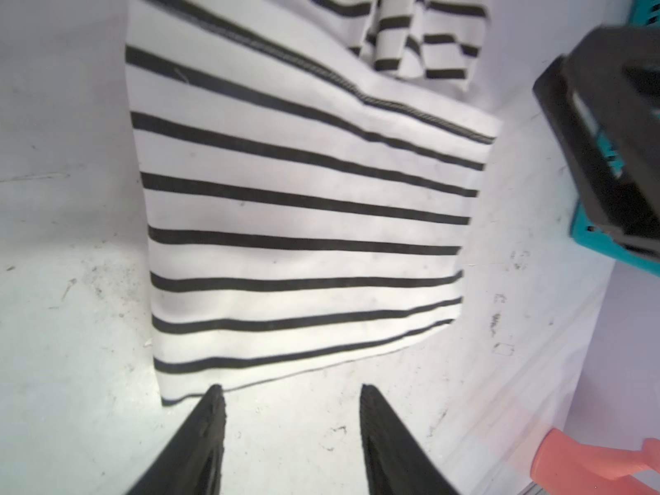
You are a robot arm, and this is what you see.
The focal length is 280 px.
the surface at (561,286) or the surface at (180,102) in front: surface at (180,102)
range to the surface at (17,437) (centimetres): 10.5
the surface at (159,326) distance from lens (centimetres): 12.4
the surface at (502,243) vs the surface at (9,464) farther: surface at (502,243)
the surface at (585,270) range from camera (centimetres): 43.9
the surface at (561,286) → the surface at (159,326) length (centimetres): 47.1
